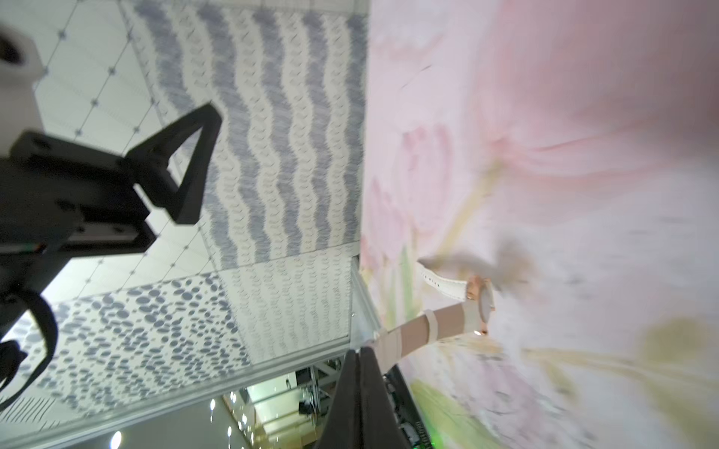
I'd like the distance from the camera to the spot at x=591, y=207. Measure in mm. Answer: 113 millimeters.
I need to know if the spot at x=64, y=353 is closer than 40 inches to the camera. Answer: Yes.
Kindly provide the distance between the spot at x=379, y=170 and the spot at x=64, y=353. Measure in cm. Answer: 61.7 centimeters.
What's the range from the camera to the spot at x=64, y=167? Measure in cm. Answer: 14.6 centimeters.
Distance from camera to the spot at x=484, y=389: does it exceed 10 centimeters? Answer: Yes.
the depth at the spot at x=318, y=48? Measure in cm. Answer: 32.7 centimeters.
